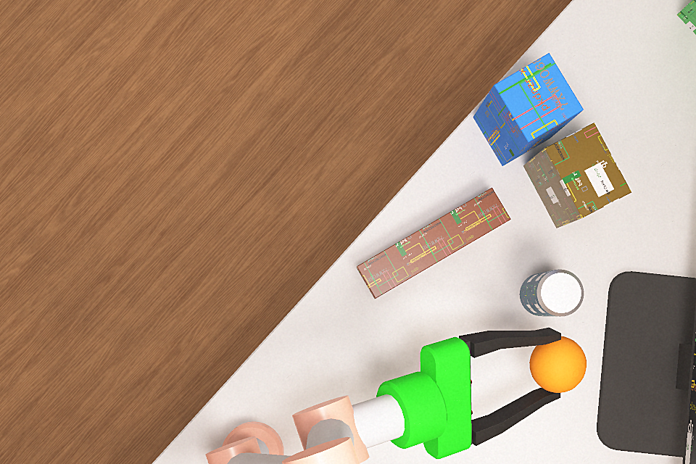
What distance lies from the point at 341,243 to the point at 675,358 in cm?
86.5

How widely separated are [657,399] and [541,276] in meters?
0.240

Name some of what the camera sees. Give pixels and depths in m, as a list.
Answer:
- box (576,176): 1.241 m

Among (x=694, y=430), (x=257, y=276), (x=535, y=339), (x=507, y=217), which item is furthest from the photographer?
(x=257, y=276)

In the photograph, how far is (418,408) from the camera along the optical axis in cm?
107.1

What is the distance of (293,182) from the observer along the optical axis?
2.124 meters

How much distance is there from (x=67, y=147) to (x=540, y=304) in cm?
117.9

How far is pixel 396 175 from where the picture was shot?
2125 mm

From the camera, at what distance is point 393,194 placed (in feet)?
6.965

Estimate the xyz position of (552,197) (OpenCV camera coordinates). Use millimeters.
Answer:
(243, -41, 1325)

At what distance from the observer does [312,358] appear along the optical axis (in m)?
1.378

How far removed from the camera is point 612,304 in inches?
54.09

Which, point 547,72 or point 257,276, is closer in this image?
point 547,72

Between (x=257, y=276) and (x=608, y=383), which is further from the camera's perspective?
(x=257, y=276)

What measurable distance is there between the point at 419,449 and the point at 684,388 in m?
0.327

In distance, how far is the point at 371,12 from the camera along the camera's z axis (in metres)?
2.148

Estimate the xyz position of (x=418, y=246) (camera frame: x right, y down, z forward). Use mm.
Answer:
(85, 17, 1347)

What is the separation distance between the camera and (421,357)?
1111mm
